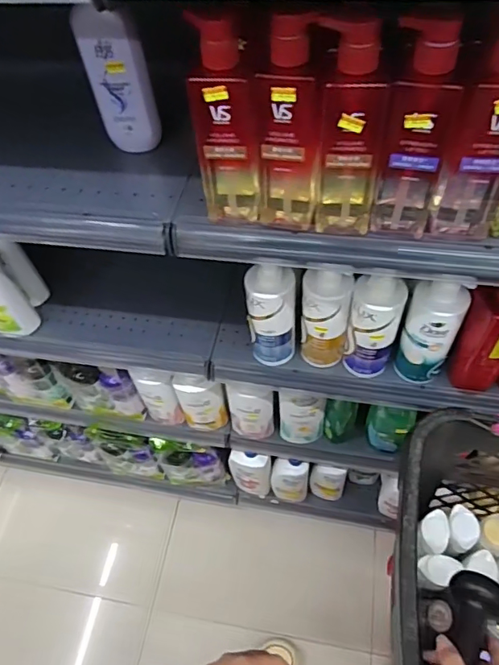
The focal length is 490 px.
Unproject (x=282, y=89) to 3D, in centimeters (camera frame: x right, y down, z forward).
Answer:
(3.1, -22.2, 44.6)

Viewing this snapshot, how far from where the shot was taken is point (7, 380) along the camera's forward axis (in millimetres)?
1122

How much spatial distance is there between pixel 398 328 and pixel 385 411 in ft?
0.969

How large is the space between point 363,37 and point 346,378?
1.804 feet

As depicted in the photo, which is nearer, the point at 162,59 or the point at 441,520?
the point at 162,59

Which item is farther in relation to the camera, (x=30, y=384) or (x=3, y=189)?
(x=30, y=384)

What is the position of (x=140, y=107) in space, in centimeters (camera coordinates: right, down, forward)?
(-13.9, -28.6, 62.0)

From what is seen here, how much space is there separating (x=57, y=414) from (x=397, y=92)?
3.572 feet

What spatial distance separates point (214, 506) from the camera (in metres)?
1.449

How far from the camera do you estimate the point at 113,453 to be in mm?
1300

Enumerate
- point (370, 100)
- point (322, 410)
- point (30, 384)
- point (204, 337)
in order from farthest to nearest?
1. point (30, 384)
2. point (322, 410)
3. point (204, 337)
4. point (370, 100)

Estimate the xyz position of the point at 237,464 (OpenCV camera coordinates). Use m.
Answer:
(-0.029, 0.329, 1.218)

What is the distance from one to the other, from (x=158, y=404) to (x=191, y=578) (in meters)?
0.588

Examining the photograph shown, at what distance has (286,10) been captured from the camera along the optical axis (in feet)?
1.388

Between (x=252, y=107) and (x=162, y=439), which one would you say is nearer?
(x=252, y=107)

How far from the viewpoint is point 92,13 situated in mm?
536

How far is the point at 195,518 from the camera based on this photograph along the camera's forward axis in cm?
142.8

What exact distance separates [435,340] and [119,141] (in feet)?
1.729

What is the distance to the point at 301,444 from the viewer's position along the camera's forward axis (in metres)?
1.129

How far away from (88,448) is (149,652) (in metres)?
0.553

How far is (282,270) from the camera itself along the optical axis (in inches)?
28.08

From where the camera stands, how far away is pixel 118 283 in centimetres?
107.3

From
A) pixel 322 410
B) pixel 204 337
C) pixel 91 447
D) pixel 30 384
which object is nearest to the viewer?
pixel 204 337
